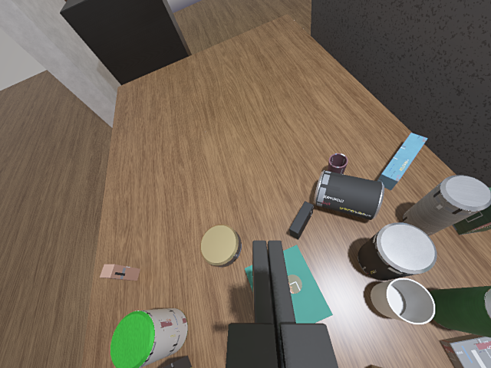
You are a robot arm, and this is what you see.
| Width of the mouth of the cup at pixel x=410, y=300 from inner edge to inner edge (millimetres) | 50 |
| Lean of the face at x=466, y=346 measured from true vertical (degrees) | 90 |
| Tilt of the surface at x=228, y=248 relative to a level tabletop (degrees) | 0 |
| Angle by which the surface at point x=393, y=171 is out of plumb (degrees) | 90 |
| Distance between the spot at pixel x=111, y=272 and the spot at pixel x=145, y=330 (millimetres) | 155 |
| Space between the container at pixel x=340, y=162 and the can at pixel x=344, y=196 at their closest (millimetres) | 5 |
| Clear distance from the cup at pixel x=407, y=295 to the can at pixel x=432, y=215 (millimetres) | 102 |
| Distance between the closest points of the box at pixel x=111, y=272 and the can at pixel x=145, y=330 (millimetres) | 99 |
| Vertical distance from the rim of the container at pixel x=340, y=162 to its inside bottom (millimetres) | 57 |
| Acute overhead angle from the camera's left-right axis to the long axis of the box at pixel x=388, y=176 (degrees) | 47 |
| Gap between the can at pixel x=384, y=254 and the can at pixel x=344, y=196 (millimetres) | 33 |
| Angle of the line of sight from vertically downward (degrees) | 32 |
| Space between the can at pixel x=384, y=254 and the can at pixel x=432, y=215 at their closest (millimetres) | 49 |
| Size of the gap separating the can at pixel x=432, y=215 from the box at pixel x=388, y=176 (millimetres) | 48 |
